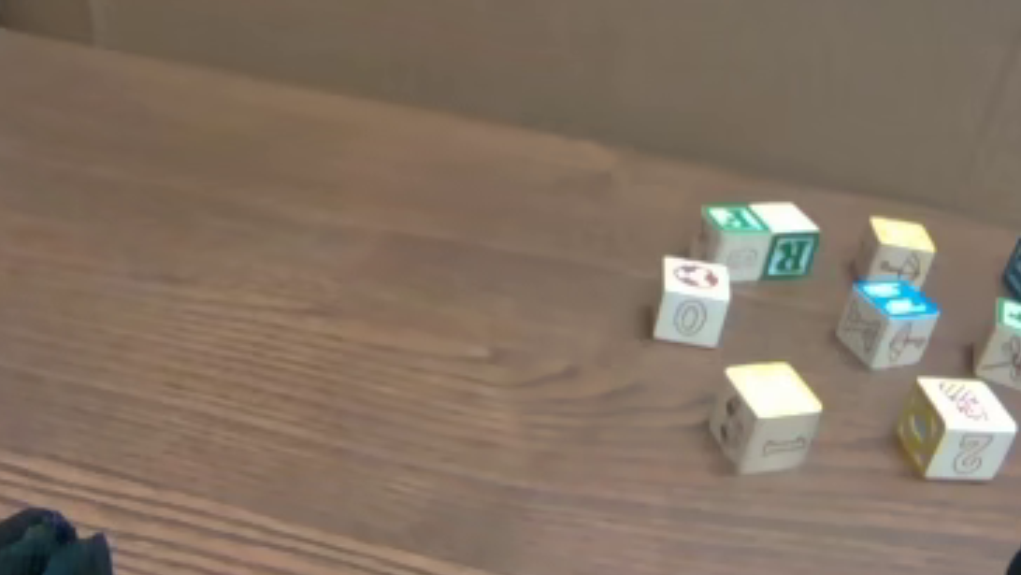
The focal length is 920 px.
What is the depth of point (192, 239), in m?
0.46
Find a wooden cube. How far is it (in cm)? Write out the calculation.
Position in the image: (767, 408)
Edges: (711, 417), (820, 417)
Size in the image = 820 − 711 = 109 px
Physical size ≈ 4.2 cm
Distance from the camera = focal length × physical size ÷ size in the image = 920 × 4.2 ÷ 109 = 35.4 cm
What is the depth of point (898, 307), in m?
0.42
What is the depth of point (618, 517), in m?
0.33
